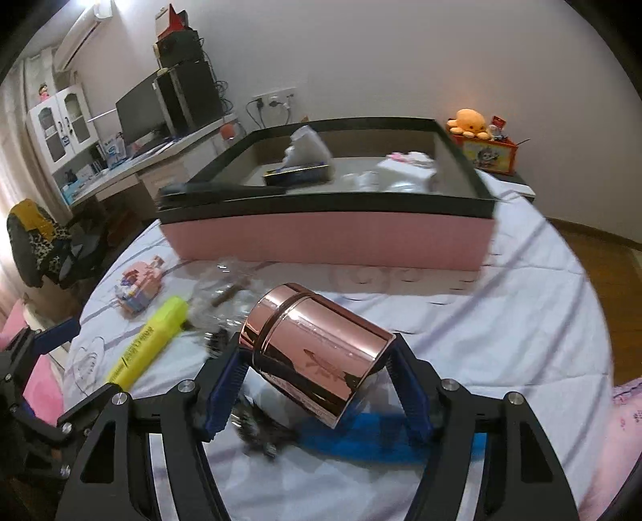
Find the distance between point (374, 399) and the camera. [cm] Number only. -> 11.3
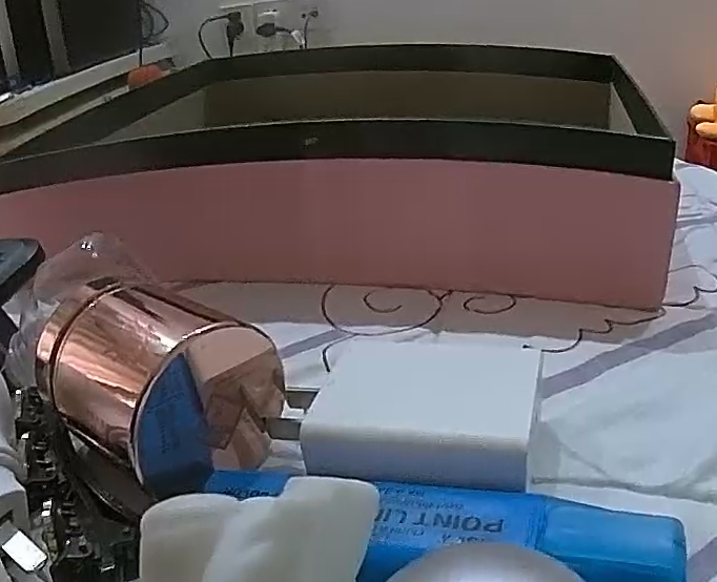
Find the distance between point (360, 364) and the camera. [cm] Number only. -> 15.0
